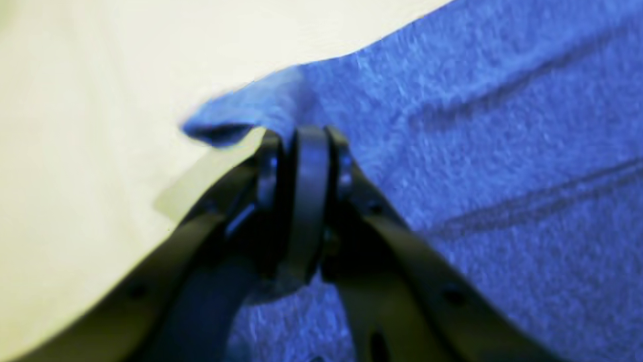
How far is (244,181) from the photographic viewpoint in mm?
97

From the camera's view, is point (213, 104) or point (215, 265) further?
point (213, 104)

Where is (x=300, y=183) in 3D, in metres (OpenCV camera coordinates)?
(-0.006, 0.001, 0.095)

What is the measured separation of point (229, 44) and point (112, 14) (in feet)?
0.22

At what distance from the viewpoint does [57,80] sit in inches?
7.22

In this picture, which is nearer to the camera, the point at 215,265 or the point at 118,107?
the point at 215,265

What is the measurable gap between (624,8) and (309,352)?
0.33m

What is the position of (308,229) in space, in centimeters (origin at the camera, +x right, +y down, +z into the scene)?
(-0.4, 1.3, 9.8)

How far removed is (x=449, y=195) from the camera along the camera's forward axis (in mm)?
212

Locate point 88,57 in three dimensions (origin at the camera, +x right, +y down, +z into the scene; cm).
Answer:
(-12.8, -6.8, 18.9)

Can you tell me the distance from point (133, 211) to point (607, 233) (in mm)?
283

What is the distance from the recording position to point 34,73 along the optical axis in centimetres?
18.1

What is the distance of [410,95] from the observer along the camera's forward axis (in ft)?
0.71

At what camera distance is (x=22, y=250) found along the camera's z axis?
170mm

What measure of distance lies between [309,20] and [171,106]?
0.10 m

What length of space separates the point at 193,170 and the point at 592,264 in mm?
246

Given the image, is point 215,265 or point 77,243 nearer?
point 215,265

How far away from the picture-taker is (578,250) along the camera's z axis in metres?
0.23

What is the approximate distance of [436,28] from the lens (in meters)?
0.24

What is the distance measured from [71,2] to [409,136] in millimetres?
205

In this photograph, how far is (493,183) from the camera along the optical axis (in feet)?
0.72
